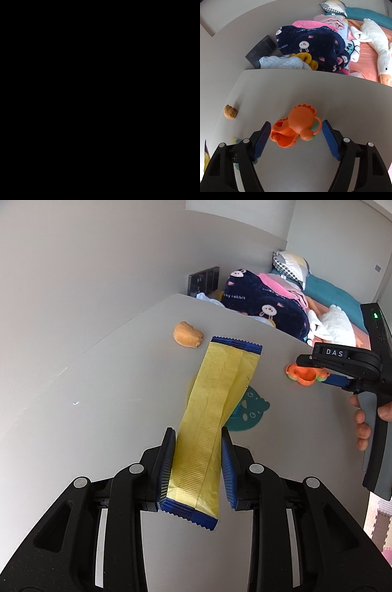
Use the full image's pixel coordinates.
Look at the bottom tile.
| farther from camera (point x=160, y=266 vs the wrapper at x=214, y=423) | point x=160, y=266 |
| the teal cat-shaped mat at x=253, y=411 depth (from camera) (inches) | 8.6 |
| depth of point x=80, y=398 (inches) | 8.2 |
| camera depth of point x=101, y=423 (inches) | 7.6 |
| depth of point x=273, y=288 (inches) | 20.2 |
